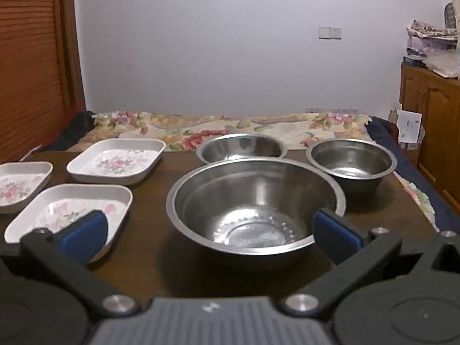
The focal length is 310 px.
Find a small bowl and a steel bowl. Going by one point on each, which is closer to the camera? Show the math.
Small bowl: pixel (359, 164), depth ≈ 42.0 cm
Steel bowl: pixel (237, 145), depth ≈ 47.8 cm
Compare the depths: 42.0 < 47.8
Answer: small bowl
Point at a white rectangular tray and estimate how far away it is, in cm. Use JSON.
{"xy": [125, 161], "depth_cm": 49.3}
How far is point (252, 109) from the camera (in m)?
2.217
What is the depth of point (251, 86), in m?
2.163
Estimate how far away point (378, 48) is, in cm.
192.7
